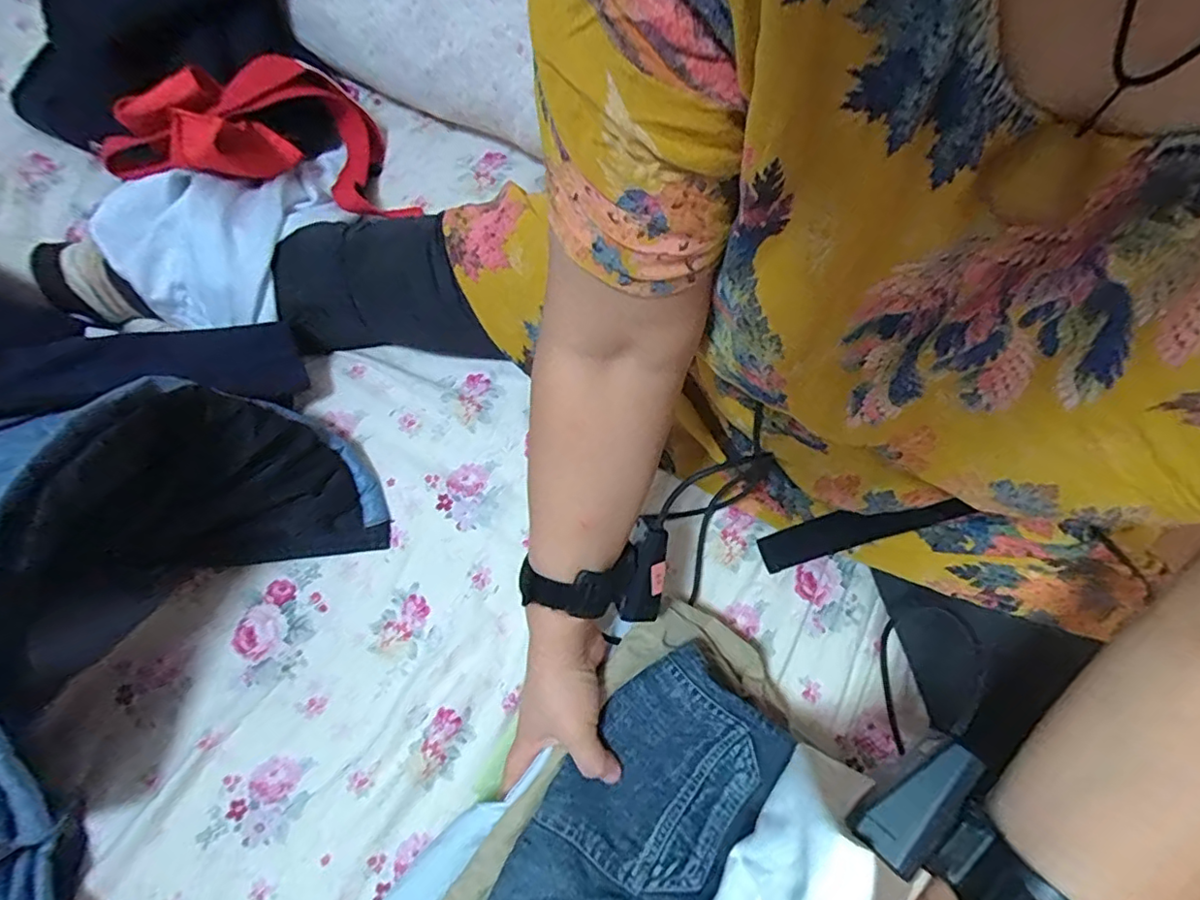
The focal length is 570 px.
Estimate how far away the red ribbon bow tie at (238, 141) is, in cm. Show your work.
Opposite edges: (102, 161), (420, 208)
True span ≈ 31.4 cm
Span in pixels = √((420 - 102)² + (208 - 161)²) = 321 px
Distance = focal length · true span / span in pixels = 570 · 31.4 / 321 = 55.8 cm
